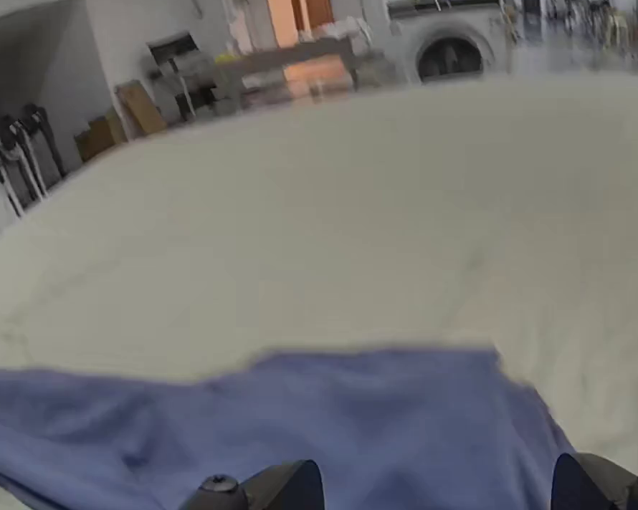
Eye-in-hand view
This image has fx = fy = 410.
Between the point at (x=286, y=66) and the point at (x=146, y=44), the nearer to the camera turns out to be the point at (x=286, y=66).
The point at (x=416, y=53) is at a depth of 1.94 m.
The distance from the camera to the point at (x=559, y=183) is 0.40 m.
The 3D distance between the point at (x=416, y=53) and the point at (x=286, y=66) comes to 0.69 m.
Relative to the camera, the point at (x=135, y=11) sits at a depth of 5.23 m.
Measured point to point, the point at (x=213, y=7) and the point at (x=135, y=11) are 1.35 m apart.
Looking through the camera, the point at (x=213, y=7) is about 6.01 m away.
The point at (x=146, y=44) and the point at (x=559, y=183) are 6.73 m apart.
